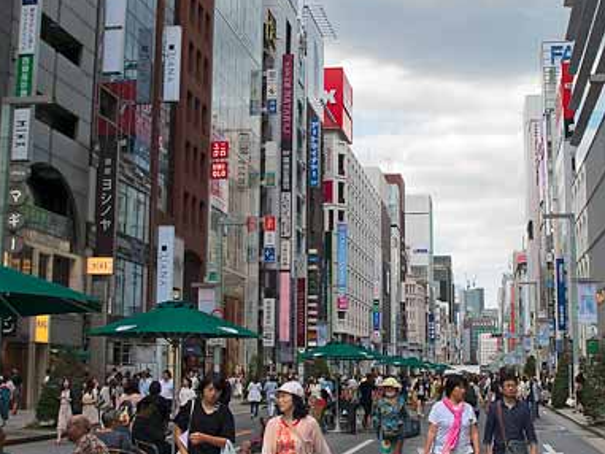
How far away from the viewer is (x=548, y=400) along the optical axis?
194 feet

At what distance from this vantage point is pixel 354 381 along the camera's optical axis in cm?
4006

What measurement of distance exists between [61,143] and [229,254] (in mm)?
26732

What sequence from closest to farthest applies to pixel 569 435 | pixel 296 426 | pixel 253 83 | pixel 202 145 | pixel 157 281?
pixel 296 426, pixel 569 435, pixel 157 281, pixel 202 145, pixel 253 83

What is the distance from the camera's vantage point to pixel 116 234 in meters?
47.7

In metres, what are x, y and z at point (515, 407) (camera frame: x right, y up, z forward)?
(2.49, -2.11, 11.33)

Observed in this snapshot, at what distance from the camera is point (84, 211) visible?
47.0 meters

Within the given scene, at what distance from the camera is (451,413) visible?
37.0 feet

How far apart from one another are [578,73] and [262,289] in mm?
28720

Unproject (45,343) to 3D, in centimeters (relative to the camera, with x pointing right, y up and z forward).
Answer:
(-1125, -512, 4359)

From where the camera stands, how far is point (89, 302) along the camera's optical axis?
1204cm

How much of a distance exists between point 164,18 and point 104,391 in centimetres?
3177

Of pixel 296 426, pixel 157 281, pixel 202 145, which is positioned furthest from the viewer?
pixel 202 145

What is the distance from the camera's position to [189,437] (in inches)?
354

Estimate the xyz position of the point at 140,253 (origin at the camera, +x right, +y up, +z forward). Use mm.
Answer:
(-8522, -1385, 52181)

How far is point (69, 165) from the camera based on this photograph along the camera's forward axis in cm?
4553

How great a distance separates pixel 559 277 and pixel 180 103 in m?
34.8

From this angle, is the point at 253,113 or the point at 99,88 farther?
the point at 253,113

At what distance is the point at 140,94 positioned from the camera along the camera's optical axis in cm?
5124

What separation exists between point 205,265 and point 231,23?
18.6m

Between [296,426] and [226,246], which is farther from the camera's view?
[226,246]

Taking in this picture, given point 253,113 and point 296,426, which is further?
point 253,113

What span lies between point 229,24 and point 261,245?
16792 mm
